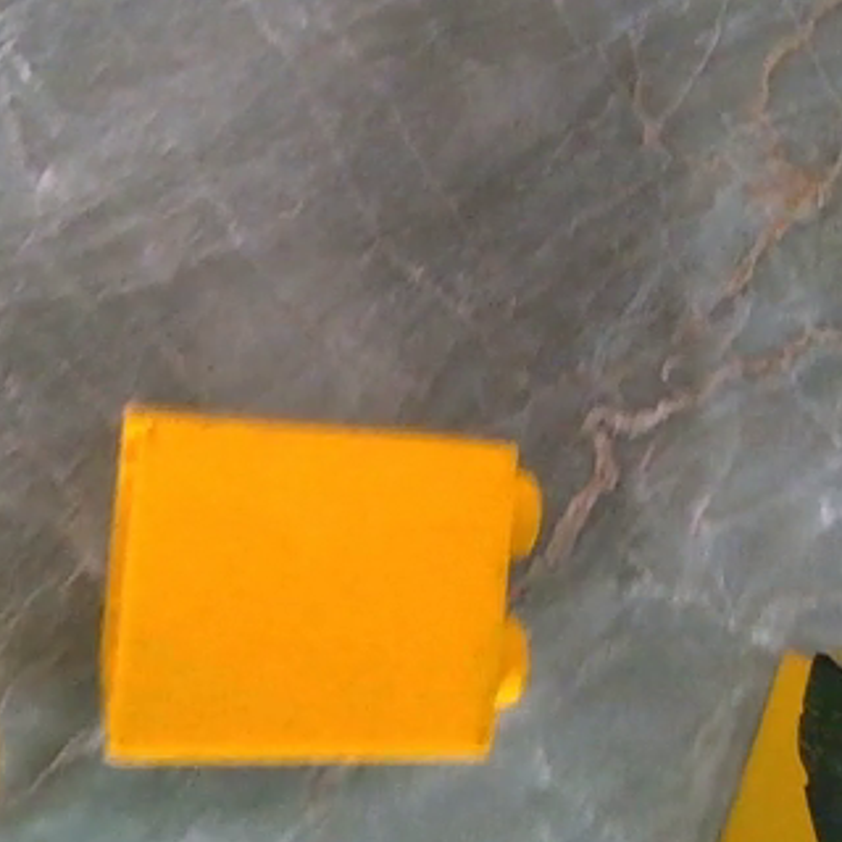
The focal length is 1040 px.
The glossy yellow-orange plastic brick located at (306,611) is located 1.3 centimeters from the end effector's fingertips.
